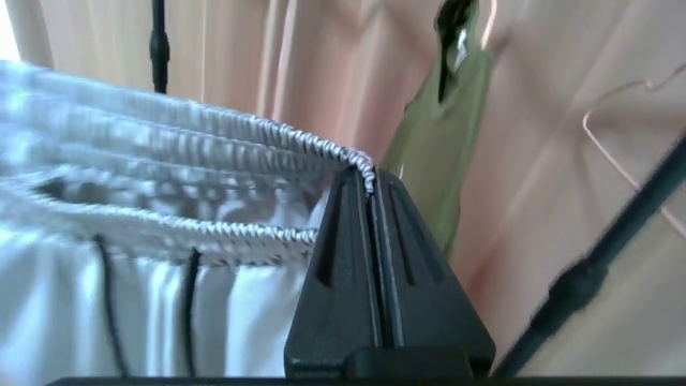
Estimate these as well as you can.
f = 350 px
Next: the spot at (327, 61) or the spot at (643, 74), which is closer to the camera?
I'd say the spot at (643, 74).
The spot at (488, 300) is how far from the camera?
Approximately 59.5 centimeters.
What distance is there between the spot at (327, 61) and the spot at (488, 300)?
About 48.4 centimeters.
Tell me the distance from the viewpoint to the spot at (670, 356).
I'd say 48.7 centimeters.
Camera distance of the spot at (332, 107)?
It's 59.5 centimeters away.
